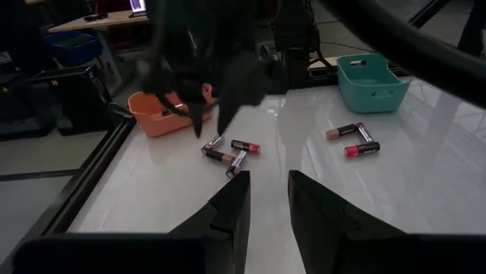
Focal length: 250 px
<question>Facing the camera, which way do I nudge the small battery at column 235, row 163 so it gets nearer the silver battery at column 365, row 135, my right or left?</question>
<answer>left</answer>
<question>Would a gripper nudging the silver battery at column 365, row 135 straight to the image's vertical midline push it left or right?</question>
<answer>left</answer>
